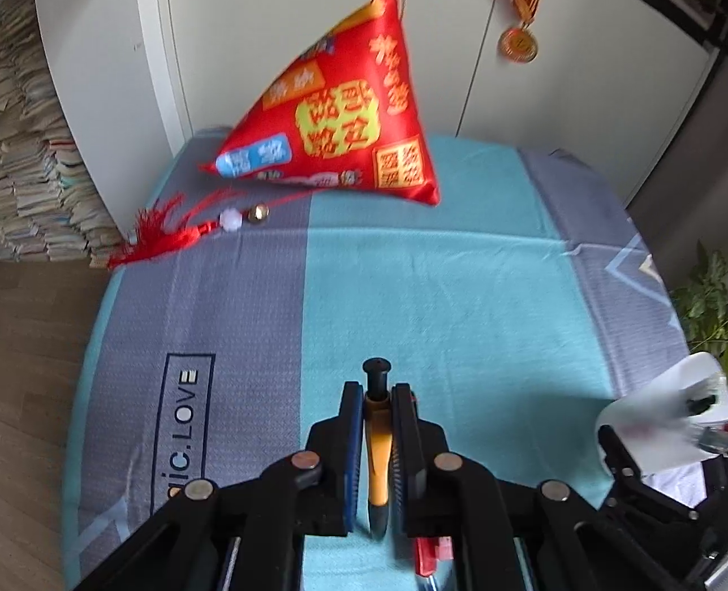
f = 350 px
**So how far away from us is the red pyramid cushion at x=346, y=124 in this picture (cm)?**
It's about 23.8 cm away.

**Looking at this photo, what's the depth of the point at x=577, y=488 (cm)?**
Approximately 18.4 cm.

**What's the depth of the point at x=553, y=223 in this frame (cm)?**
The depth is 32.5 cm.

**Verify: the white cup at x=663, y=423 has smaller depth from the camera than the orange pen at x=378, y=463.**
no

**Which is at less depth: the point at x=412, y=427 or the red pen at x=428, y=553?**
That would be the point at x=412, y=427.

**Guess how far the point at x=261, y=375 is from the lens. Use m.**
Depth: 0.220 m.

